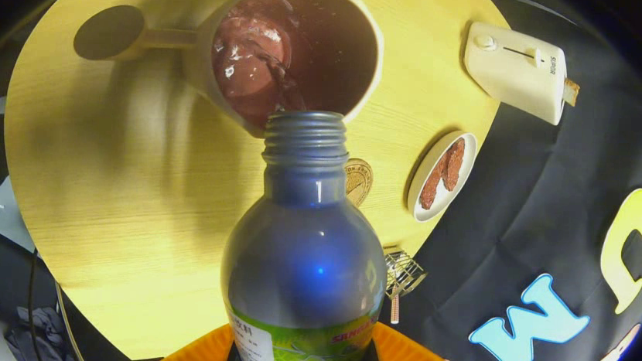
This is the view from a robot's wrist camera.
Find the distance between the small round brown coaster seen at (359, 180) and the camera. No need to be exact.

The camera is 313 millimetres from the small round brown coaster seen at (359, 180).

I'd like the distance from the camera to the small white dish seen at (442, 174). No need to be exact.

405 millimetres, roughly.

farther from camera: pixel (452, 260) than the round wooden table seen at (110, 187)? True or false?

True

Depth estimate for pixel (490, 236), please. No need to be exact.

Depth: 539 millimetres.

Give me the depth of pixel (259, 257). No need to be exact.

Around 72 millimetres.

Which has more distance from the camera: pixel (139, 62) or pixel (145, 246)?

Probably pixel (145, 246).

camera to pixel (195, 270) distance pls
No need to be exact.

About 236 millimetres from the camera.

